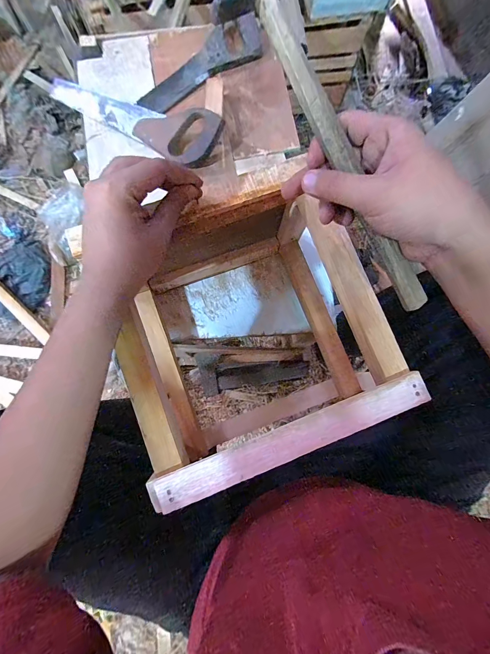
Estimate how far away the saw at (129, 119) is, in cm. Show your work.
Opposite edges: (24, 72), (215, 145)
Physical size: about 37.4 cm
Size in the image = sqrt((215 - 24)^2 + (145 - 72)^2) = 204 px
Focal length: about 300 px
Distance from the camera = focal length * physical size / size in the image = 300 * 37.4 / 204 = 55.0 cm
